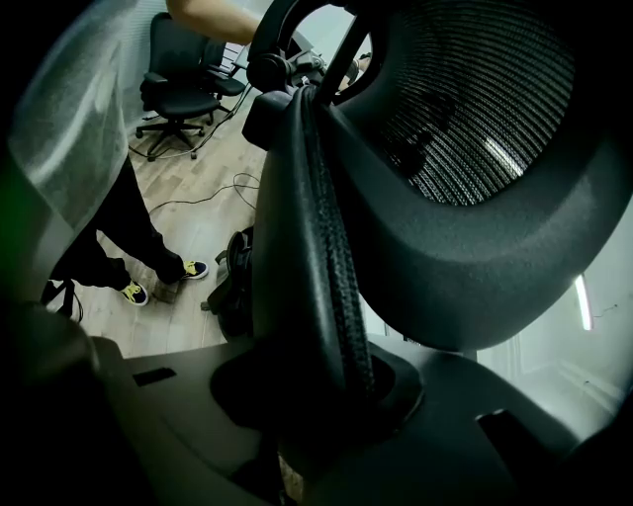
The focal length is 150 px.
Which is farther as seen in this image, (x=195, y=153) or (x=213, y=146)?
(x=213, y=146)

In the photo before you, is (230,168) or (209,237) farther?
(230,168)

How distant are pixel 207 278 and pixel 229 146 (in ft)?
4.380

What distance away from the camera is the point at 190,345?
0.575 metres

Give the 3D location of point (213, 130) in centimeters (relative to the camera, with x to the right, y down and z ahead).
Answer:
(-108.5, -126.1, 110.3)

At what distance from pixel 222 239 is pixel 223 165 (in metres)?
0.741

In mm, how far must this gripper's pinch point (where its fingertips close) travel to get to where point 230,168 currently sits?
1543

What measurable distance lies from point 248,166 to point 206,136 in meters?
0.556

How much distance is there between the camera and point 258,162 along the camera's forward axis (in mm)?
1411

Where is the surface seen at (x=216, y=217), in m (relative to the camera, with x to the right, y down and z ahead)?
(-0.726, -0.245, 0.936)

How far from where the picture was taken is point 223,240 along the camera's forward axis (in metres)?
0.929

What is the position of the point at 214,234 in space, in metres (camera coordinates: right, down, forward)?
(-0.704, -0.119, 0.895)

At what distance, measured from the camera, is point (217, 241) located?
896 millimetres

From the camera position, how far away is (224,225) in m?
0.964

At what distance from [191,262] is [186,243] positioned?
0.426ft

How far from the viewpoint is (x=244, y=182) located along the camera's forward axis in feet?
3.967

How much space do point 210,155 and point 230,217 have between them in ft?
2.260

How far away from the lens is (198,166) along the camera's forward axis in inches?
36.74

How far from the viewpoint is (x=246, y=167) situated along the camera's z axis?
1279mm

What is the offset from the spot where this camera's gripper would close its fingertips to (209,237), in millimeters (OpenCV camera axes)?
(-715, -149, 760)

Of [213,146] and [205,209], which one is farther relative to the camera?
[213,146]

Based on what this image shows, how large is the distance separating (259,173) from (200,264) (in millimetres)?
1075

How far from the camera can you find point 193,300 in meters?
0.681
